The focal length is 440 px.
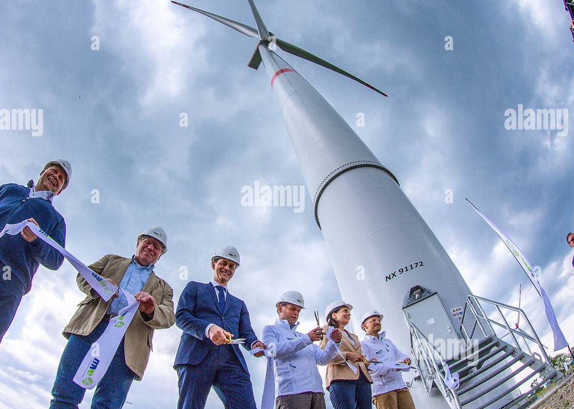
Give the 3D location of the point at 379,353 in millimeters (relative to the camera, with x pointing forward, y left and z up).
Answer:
(6063, -1274, -2063)

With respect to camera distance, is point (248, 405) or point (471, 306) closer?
point (248, 405)

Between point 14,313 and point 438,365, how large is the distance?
6334 mm

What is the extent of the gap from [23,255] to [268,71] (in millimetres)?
14351

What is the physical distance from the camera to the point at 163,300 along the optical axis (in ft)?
15.4

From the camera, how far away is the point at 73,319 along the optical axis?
4230 mm

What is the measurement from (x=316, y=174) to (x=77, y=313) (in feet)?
26.2

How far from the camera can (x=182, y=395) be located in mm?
4223

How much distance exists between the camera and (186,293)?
488 cm

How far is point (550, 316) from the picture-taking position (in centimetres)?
641

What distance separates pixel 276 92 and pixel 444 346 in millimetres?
10768

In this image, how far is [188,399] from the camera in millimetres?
4166

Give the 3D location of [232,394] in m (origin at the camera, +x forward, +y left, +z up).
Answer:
(4.35, 0.55, -1.91)

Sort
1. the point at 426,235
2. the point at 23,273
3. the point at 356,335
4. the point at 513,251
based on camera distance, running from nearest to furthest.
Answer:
the point at 23,273, the point at 356,335, the point at 513,251, the point at 426,235

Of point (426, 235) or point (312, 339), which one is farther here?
point (426, 235)

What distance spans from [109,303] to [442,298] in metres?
5.85

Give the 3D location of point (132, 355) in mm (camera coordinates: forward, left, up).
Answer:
(4149, 1487, -1454)

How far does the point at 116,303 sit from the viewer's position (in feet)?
14.0

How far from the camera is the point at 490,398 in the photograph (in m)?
6.71

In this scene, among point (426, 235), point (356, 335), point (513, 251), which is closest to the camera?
point (356, 335)

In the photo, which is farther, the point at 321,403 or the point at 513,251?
the point at 513,251

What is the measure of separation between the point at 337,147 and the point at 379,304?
15.4 feet

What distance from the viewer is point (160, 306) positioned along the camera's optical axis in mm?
4501
